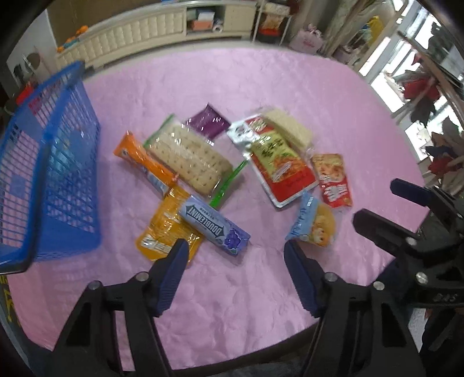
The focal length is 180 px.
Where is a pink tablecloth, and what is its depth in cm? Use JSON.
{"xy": [290, 87], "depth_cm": 28.6}
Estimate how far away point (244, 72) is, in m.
0.282
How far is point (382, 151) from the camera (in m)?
0.279
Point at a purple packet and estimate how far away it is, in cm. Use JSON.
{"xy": [207, 122], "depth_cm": 22.6}
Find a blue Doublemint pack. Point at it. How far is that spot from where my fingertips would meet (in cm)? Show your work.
Where the fingertips would meet: at (233, 240), depth ≈ 13.1 cm
Blue Doublemint pack: at (215, 225), depth ≈ 17.7 cm
Ahead = object depth - fingertip depth = 17.7 - 13.1 = 4.6 cm
Right of the fingertips ≈ -1.9 cm
Down from the fingertips ≈ -0.3 cm
Distance = √(ahead² + right² + down²) = √(4.6² + (-1.9)² + (-0.3)²) = 5.0 cm
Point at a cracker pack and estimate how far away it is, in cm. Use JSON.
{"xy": [188, 157], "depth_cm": 19.8}
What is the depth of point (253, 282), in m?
0.173
